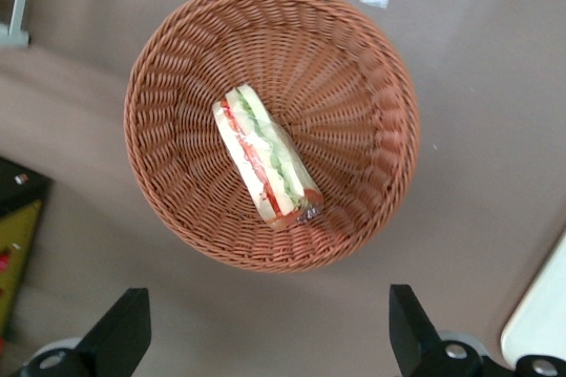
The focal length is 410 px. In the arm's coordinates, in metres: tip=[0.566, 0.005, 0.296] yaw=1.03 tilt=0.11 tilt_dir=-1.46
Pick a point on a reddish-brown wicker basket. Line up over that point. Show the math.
Reddish-brown wicker basket: at (328, 74)
Spot straight below the gripper: (306, 131)
Offset right in the image ≈ 0.023 m
Offset up in the image ≈ 0.061 m
Image right, in the arm's axes = (cos(yaw), sin(yaw)) = (cos(1.03), sin(1.03)) = (0.515, 0.857)
Image up, in the arm's axes = (-sin(yaw), cos(yaw)) = (-0.857, 0.515)
Move = offset right × image right + offset up × image up = 0.023 × (0.515, 0.857) + 0.061 × (-0.857, 0.515) = (-0.040, 0.051) m
New position = tip + move = (0.566, 0.005) + (-0.040, 0.051) = (0.526, 0.056) m
Distance to move = √((-0.040)² + 0.051²) = 0.065 m
Lined up to begin with (within 0.02 m)? 0.065 ≥ 0.02, so no
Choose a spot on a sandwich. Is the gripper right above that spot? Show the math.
Sandwich: at (286, 194)
Spot straight below the gripper: (306, 131)
Offset right in the image ≈ -0.012 m
Offset up in the image ≈ -0.033 m
Image right, in the arm's axes = (cos(yaw), sin(yaw)) = (cos(1.03), sin(1.03)) = (0.515, 0.857)
Image up, in the arm's axes = (-sin(yaw), cos(yaw)) = (-0.857, 0.515)
Move = offset right × image right + offset up × image up = -0.012 × (0.515, 0.857) + (-0.033) × (-0.857, 0.515) = (0.022, -0.027) m
New position = tip + move = (0.566, 0.005) + (0.022, -0.027) = (0.588, -0.022) m
Distance to move = √(0.022² + (-0.027)²) = 0.035 m
Lined up (within 0.02 m)? 0.035 ≥ 0.02, so no
